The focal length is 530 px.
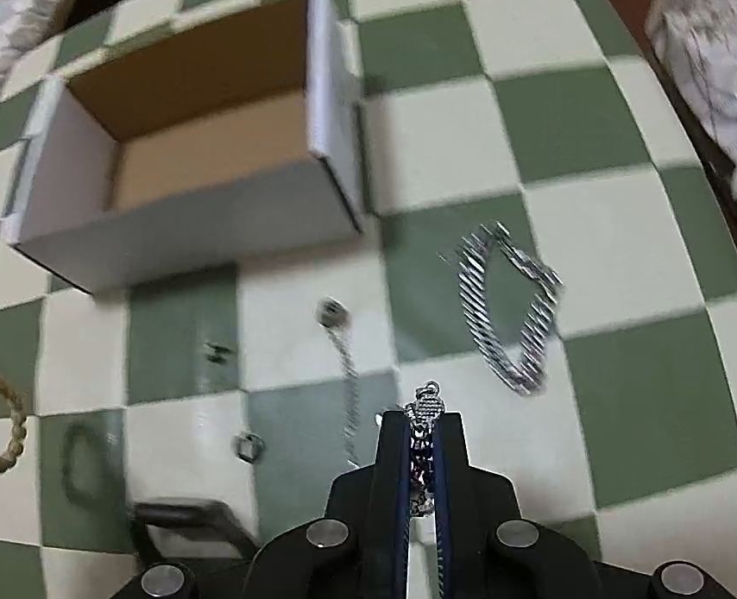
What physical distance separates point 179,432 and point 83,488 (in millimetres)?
77

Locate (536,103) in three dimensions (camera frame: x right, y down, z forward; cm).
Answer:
(9.4, -11.3, 27.9)

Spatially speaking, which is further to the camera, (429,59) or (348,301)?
(429,59)

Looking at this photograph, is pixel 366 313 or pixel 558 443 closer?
pixel 558 443

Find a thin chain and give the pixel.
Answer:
[349,371]

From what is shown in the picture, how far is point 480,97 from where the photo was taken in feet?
0.946

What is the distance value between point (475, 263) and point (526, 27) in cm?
17.4

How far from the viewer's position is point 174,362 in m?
0.272

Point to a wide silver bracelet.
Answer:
(511, 311)

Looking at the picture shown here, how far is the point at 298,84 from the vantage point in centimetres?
31.7

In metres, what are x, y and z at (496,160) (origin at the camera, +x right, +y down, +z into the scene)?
(0.068, -0.074, 0.271)

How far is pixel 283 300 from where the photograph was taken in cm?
27.0

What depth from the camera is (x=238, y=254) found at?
27.7 cm

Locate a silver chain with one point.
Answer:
(426, 401)

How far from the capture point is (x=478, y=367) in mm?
236

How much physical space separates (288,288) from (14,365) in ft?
0.687

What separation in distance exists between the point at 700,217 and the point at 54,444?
38.7 centimetres

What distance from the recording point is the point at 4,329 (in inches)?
12.37

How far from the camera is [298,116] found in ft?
1.020
